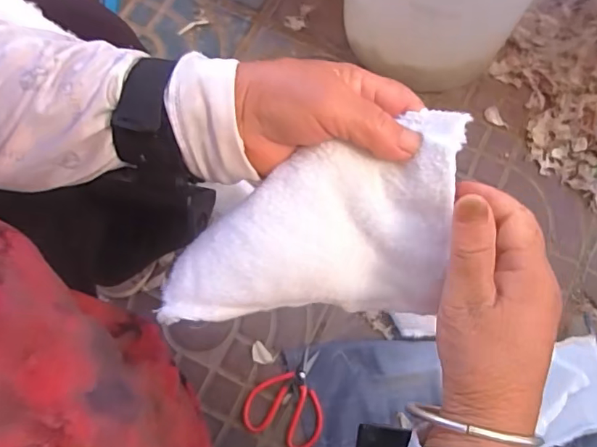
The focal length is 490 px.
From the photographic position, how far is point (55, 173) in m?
0.28

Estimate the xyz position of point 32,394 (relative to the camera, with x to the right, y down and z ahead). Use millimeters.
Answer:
(-110, 71, 214)

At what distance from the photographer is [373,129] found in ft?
0.78

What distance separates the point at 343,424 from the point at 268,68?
50.8 centimetres

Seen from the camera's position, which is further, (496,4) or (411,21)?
(411,21)

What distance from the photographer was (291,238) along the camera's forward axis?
261 millimetres

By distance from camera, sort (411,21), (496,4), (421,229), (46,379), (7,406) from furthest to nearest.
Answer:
1. (411,21)
2. (496,4)
3. (421,229)
4. (46,379)
5. (7,406)

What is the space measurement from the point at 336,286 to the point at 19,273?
0.510 feet

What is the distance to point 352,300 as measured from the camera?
0.907ft

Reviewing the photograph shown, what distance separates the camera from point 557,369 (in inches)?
22.66

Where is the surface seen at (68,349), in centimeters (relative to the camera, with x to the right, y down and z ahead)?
(-10.9, 6.0, 24.2)

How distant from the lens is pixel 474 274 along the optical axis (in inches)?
8.65

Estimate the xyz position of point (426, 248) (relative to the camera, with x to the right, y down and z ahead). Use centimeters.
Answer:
(6.8, 1.3, 25.3)

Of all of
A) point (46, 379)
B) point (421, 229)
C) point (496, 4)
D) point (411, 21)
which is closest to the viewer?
point (46, 379)

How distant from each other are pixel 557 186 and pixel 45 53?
0.68 m

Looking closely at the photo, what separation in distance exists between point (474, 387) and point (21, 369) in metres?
0.19

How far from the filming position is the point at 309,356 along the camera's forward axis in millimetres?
647

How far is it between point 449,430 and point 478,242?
0.284 ft

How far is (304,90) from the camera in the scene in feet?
0.79

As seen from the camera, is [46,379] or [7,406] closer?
[7,406]

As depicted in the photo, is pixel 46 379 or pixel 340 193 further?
pixel 340 193

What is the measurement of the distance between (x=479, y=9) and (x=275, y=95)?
0.43 m

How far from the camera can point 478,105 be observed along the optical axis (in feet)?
2.50
